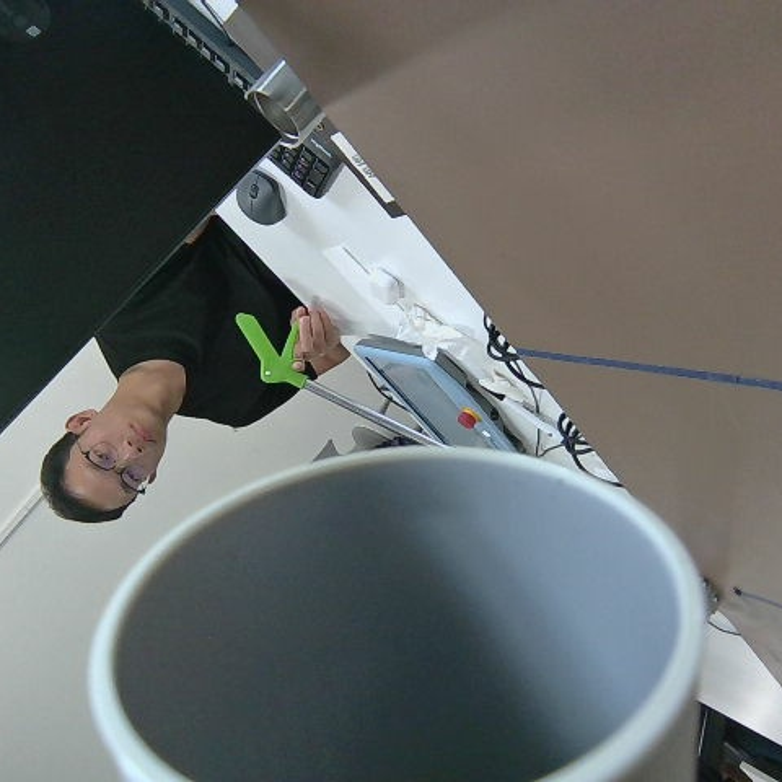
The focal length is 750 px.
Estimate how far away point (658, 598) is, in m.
0.12
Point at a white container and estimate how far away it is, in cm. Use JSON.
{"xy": [429, 615], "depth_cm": 13.7}
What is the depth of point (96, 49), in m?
0.56
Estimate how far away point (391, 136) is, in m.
0.55
